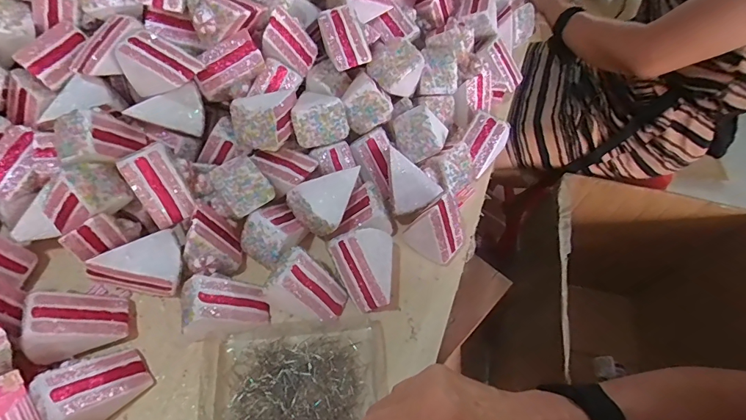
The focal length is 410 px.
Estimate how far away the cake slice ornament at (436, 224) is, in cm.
49.3
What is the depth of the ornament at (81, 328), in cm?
42.7
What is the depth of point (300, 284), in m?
0.433
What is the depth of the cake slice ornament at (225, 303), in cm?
44.8
